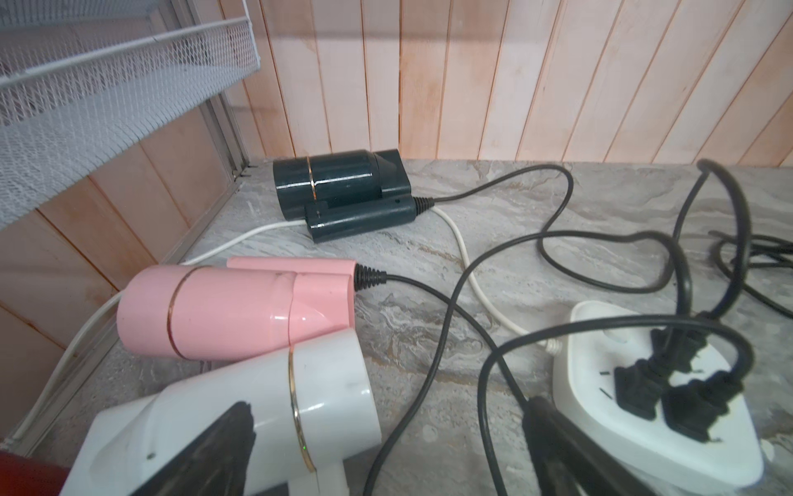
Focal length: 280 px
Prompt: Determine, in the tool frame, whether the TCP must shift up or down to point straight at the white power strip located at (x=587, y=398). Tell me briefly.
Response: Move down.

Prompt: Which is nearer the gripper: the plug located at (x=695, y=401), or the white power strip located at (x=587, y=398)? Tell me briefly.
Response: closer: the white power strip

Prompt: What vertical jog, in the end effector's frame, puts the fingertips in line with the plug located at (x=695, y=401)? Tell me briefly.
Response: Move the gripper 4.7 cm down.

